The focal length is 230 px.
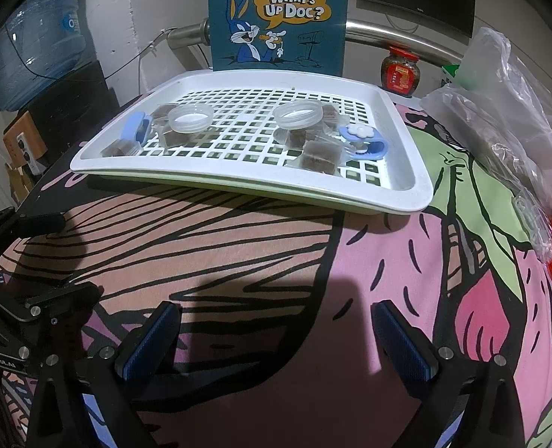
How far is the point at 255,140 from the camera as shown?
0.19 metres

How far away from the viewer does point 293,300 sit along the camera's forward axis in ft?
0.38

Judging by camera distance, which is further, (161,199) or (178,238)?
(161,199)

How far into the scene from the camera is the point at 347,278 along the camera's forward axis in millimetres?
121

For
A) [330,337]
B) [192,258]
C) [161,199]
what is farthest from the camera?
[161,199]

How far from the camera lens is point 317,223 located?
14.7 cm

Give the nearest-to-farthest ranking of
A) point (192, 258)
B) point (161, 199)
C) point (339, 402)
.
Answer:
point (339, 402), point (192, 258), point (161, 199)

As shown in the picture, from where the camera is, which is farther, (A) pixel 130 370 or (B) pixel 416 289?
(B) pixel 416 289

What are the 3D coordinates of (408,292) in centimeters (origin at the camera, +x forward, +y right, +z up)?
(11.4, 7.7, -3.9)

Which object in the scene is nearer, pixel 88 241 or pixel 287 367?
pixel 287 367

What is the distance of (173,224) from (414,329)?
0.15 m

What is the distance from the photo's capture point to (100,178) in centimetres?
19.0

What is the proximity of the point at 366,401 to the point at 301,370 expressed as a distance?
37mm

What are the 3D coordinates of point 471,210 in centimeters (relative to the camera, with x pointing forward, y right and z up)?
(15.6, 18.0, 1.6)

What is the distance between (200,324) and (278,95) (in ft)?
0.93

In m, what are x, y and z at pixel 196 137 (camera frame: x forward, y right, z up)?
(0.199, -0.075, 0.084)

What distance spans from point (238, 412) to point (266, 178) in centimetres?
11.7

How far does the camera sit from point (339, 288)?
118mm

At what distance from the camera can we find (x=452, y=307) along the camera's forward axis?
0.339ft

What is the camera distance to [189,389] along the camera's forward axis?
0.08m

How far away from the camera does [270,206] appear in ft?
0.51

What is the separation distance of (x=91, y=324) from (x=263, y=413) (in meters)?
0.11

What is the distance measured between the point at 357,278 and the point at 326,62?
396mm
